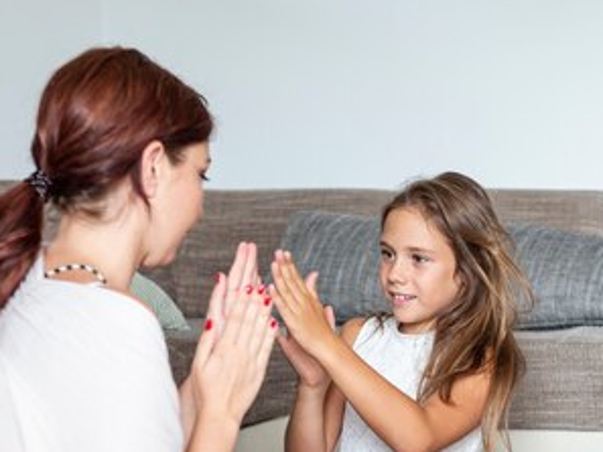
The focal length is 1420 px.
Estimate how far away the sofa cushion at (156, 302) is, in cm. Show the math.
Opposite edges: (136, 273), (187, 330)
Actual span ≈ 17.7 cm
Span in pixels = √((187 − 136)² + (330 − 273)²) = 76 px
Depth = focal length × actual span / span in pixels = 1420 × 17.7 / 76 = 330.7 cm
